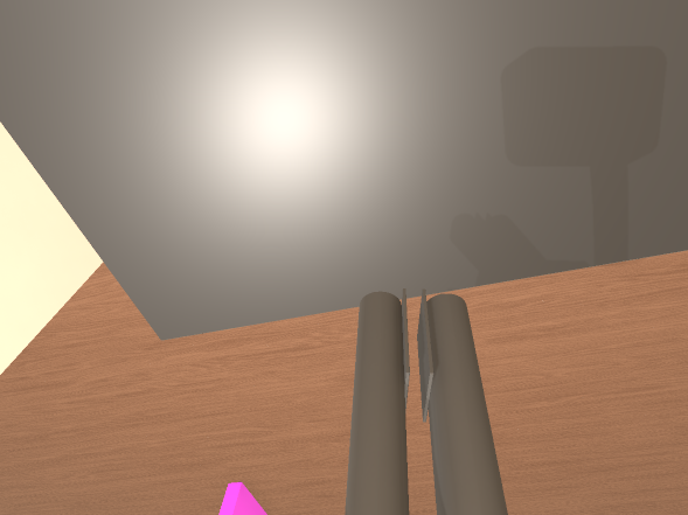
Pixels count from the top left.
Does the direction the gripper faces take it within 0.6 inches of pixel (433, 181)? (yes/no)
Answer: no
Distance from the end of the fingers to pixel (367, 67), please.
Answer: 4.6 inches
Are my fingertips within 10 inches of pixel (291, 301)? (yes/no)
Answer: yes
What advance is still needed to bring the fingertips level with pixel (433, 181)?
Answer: 4.2 inches
